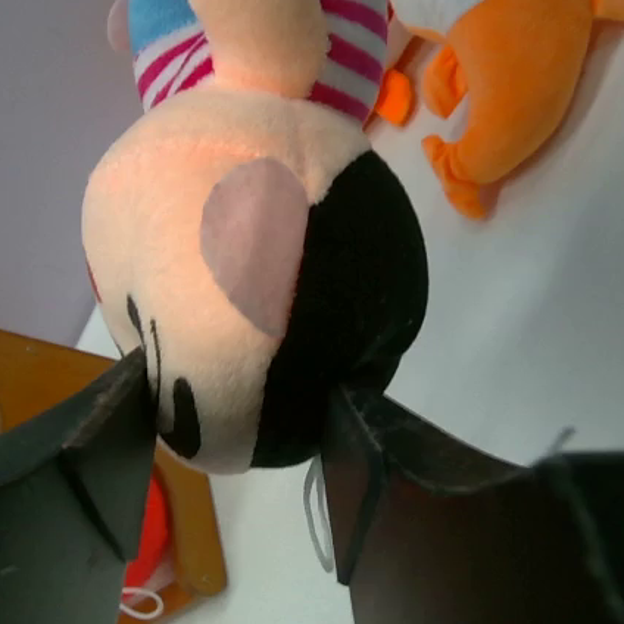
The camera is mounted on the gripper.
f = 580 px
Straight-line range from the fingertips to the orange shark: 27.8 cm.
